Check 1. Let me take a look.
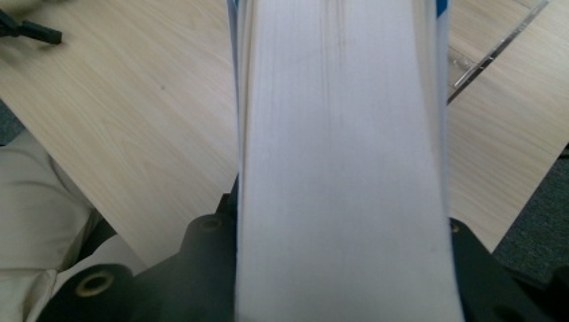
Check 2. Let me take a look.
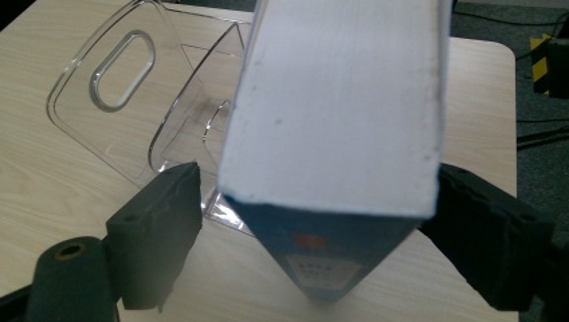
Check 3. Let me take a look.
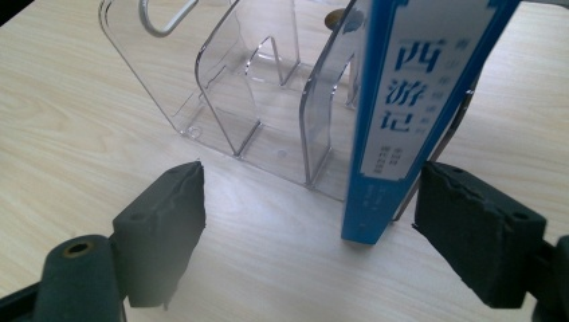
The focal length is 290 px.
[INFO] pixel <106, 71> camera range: 39.2 cm
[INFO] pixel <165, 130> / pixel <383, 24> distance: 30.3 cm
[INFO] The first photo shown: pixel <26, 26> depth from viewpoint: 36.6 cm
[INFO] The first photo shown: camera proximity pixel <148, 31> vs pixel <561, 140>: pixel <561, 140>
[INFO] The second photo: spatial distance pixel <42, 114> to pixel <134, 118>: 22.8 cm
